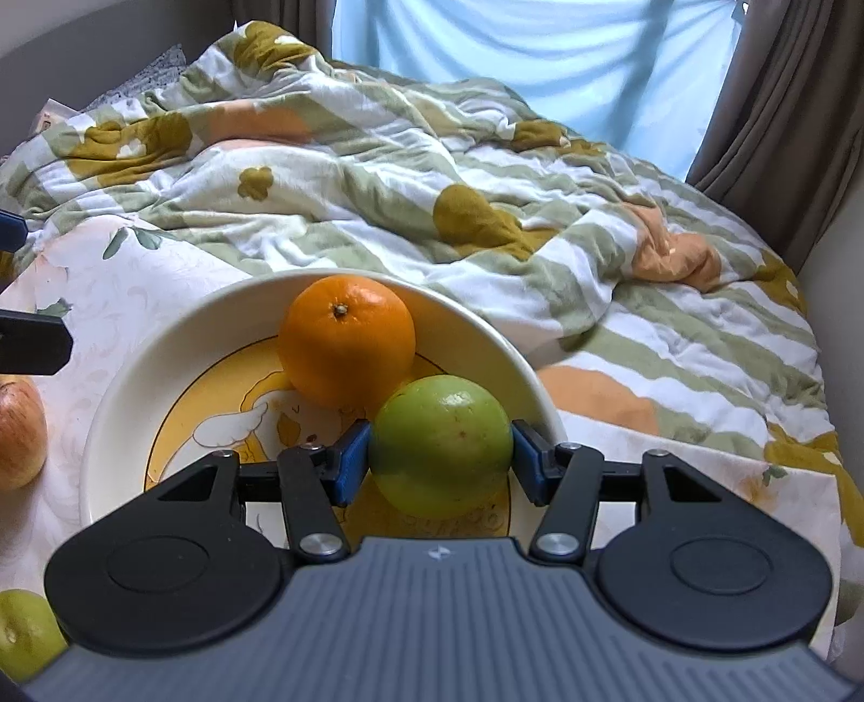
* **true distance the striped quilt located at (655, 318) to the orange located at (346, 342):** 536 mm
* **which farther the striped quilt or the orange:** the striped quilt
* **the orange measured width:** 57 mm
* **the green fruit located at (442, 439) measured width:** 44 mm
